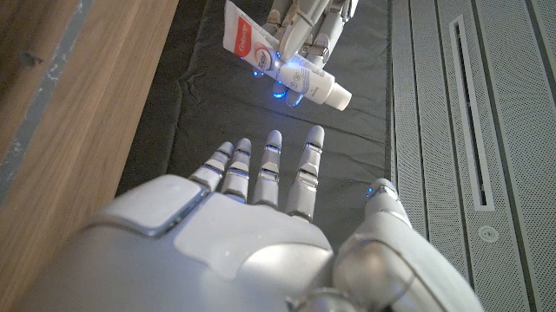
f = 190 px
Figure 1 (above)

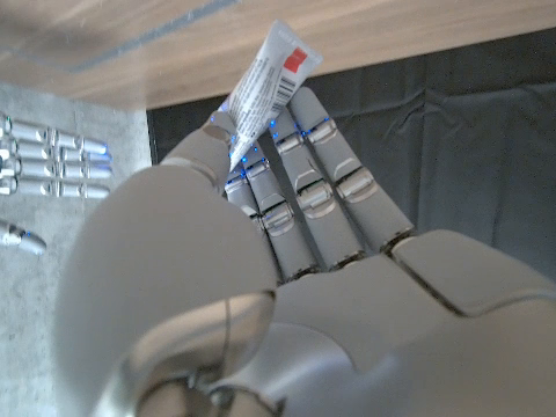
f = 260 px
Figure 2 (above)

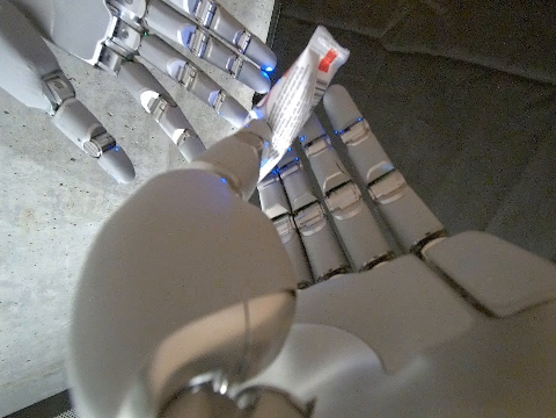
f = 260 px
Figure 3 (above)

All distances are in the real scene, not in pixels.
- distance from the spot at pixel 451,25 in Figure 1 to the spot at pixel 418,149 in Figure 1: 35.8 inches
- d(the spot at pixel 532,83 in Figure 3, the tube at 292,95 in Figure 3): 16.1 inches
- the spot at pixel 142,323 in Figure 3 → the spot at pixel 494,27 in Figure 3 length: 20.8 inches
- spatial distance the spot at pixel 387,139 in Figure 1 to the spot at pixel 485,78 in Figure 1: 38.0 inches
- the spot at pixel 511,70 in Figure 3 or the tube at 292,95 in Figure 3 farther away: The spot at pixel 511,70 in Figure 3
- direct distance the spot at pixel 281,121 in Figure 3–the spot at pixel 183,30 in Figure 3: 5.0 inches
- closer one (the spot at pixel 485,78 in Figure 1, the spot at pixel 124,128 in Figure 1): The spot at pixel 124,128 in Figure 1
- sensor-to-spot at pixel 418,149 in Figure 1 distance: 53.7 inches
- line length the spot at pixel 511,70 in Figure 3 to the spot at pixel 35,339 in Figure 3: 53.9 inches
